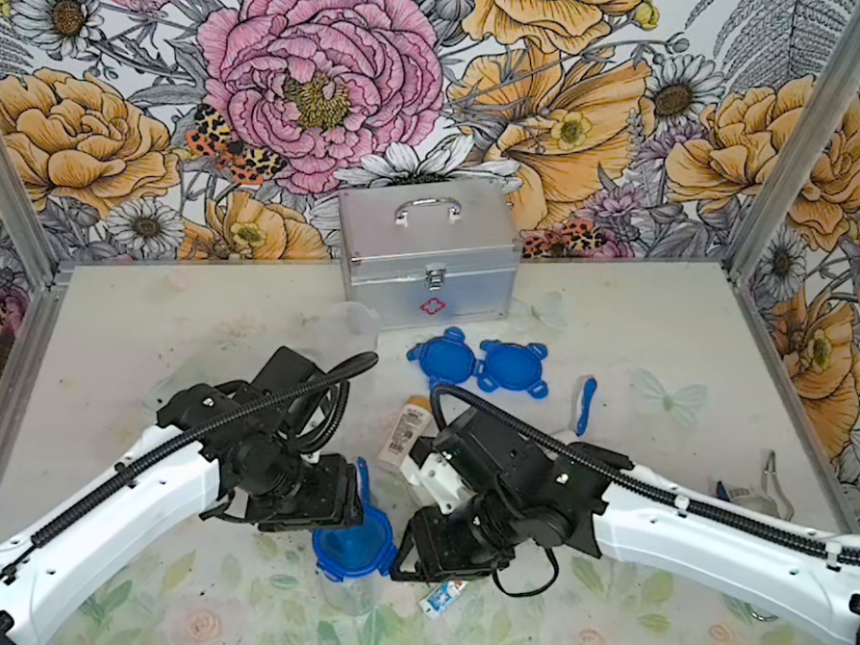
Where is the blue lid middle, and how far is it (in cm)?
(506, 365), 110.1 cm
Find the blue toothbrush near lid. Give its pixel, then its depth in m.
(589, 388), 1.074 m
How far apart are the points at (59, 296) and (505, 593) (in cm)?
89.6
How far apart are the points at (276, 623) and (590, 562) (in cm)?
39.2
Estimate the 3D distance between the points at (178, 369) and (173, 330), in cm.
8.2
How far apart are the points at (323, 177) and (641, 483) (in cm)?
74.4
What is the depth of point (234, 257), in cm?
127.2
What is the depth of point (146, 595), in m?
0.882
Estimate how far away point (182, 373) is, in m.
1.105
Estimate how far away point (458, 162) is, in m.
1.125
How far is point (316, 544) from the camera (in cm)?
77.2
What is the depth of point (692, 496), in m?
0.537
